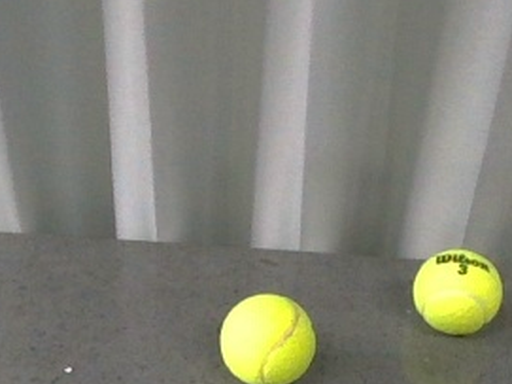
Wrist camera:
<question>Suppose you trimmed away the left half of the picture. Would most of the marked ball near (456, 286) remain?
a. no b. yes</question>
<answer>b. yes</answer>
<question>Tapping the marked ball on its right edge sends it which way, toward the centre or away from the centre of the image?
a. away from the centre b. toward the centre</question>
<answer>b. toward the centre</answer>
